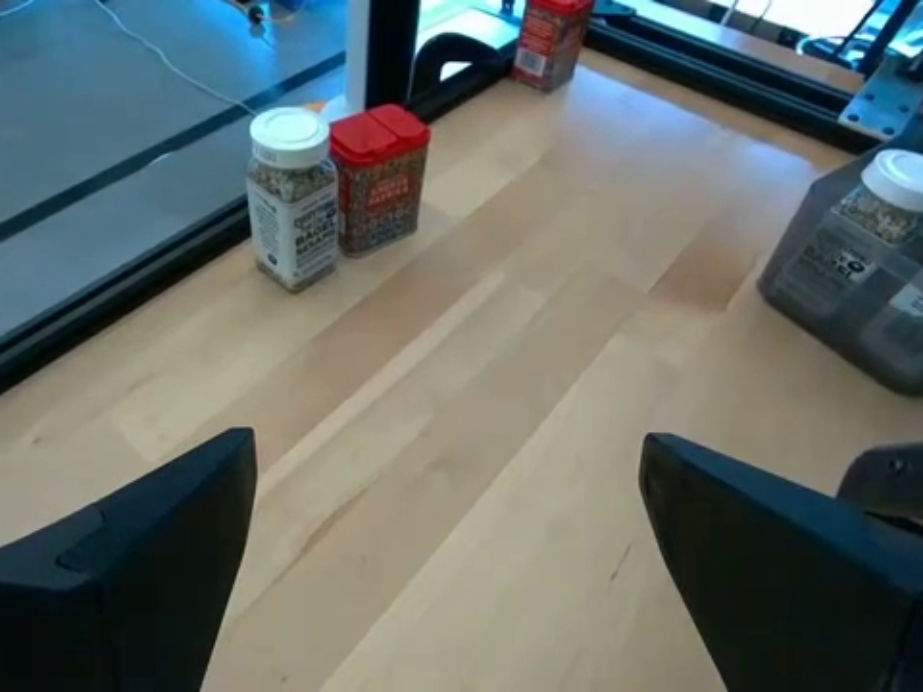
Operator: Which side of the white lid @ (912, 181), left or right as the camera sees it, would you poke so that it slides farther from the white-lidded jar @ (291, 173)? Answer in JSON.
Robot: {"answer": "left"}
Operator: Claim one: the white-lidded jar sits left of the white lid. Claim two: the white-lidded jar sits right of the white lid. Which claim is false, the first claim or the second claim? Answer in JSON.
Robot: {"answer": "the second claim"}
